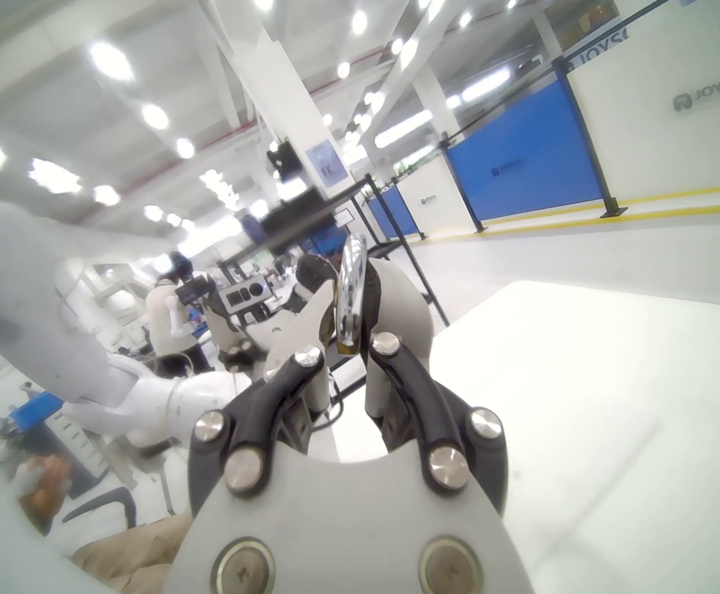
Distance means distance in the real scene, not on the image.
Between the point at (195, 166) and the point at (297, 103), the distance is 3.07 m.
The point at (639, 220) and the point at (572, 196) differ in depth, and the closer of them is the point at (639, 220).
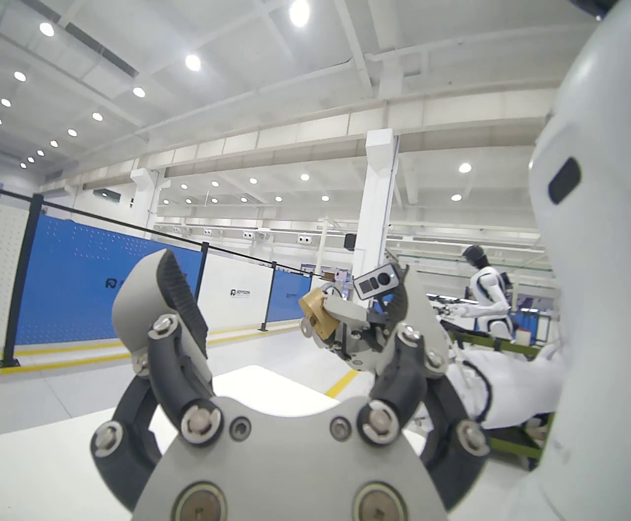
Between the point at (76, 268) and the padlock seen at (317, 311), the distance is 2.22 m.
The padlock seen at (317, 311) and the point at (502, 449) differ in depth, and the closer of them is the padlock seen at (317, 311).
